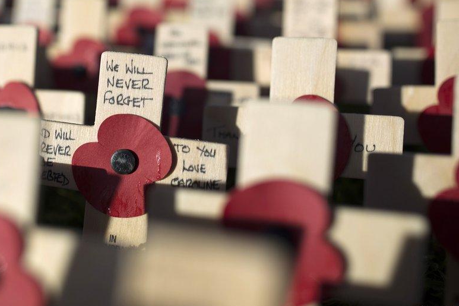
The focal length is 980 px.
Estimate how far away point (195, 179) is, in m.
0.304
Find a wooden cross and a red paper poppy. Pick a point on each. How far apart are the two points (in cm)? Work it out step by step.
Wooden cross: at (316, 172), depth ~ 24.6 cm
Red paper poppy: at (299, 224), depth ~ 24.5 cm
Gap in the image plane ~ 1.4 cm
Depth gap = 24.6 - 24.5 = 0.1 cm
Straight-line distance = sqrt(gap in the image plane**2 + depth gap**2) = sqrt(1.4**2 + 0.1**2) = 1.4 cm
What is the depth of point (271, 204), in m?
0.245
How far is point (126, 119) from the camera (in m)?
0.304
